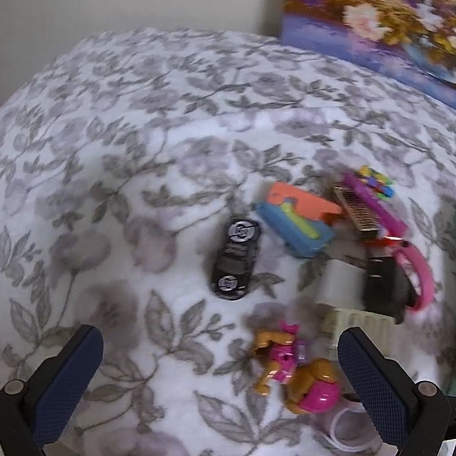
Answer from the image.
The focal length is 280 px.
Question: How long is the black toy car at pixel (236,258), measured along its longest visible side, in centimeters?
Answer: It's about 6.6 centimeters long.

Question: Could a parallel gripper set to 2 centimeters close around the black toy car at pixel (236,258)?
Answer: no

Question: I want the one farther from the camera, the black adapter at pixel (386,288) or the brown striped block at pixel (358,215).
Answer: I'd go with the brown striped block.

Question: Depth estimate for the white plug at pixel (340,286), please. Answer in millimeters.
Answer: 202 millimeters.

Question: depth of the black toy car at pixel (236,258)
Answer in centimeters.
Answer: I'd estimate 21.8 centimeters.

